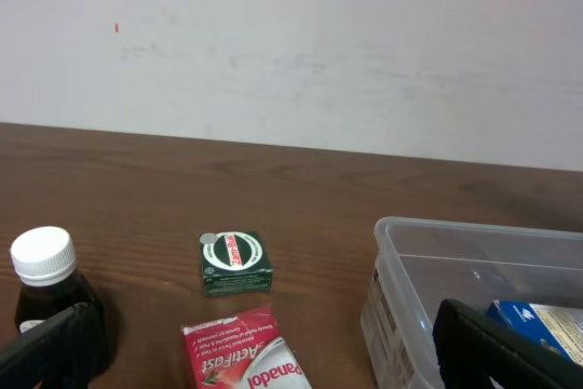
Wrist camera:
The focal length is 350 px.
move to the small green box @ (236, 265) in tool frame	2.0cm left, 12.6cm down, 18.8cm forward
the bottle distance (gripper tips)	15.4cm
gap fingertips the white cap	15.2cm
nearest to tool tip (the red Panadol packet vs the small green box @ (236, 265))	the red Panadol packet
